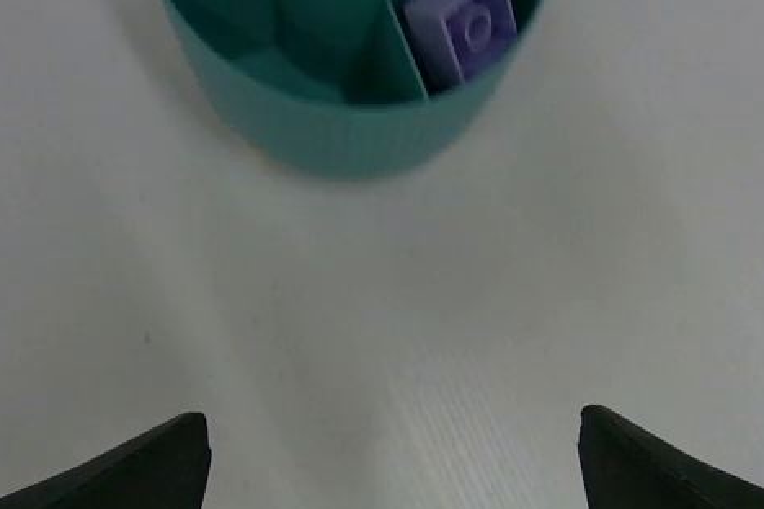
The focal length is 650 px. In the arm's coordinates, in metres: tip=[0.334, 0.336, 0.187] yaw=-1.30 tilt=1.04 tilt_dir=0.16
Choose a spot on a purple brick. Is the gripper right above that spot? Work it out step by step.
Purple brick: pixel (457, 17)
Spot straight below the gripper: (347, 433)
Gap right in the image ≈ 0.031 m
Gap up in the image ≈ 0.140 m
Image right, in the arm's axes = (cos(yaw), sin(yaw)) = (cos(-1.30), sin(-1.30)) = (0.267, -0.964)
Image up, in the arm's axes = (-sin(yaw), cos(yaw)) = (0.964, 0.267)
Move = gap right · image right + gap up · image up = 0.031 · (0.267, -0.964) + 0.140 · (0.964, 0.267) = (0.143, 0.007) m
New position = tip + move = (0.334, 0.336) + (0.143, 0.007) = (0.477, 0.343) m
Distance to move = √(0.143² + 0.007²) = 0.143 m
Lined up (within 0.02 m)? 0.143 ≥ 0.02, so no
